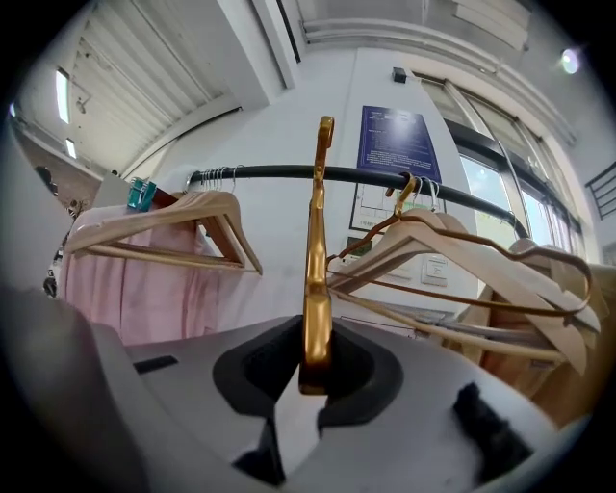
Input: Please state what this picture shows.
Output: The picture shows a gripper holding a gold hanger in front of a dark clothes rail on which other hangers and garments are hung.
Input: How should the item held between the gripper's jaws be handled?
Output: It should be held firmly and kept clear of the neighbouring items so that it does not snag on them.
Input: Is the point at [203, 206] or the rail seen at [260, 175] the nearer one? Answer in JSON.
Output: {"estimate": "point at [203, 206]"}
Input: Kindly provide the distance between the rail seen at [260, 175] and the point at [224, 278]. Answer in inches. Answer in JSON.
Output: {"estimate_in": 16.2}
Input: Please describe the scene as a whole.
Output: A wide-angle view shows an indoor space with white walls, a pale ceiling with lights, and tall windows on the right. A dark rail carries wooden hangers, a gold hanger and clothing, including a pink garment on the left. In the foreground, dark gripper jaws hold another gold hanger, and a blue sign is mounted on the wall behind.
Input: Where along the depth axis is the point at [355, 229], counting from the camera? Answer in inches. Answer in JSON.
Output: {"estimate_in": 15.5}
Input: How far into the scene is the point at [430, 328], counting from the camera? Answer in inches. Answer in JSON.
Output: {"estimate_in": 4.8}
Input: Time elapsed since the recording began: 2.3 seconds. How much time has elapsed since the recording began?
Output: The elapsed time is 2.3 seconds.
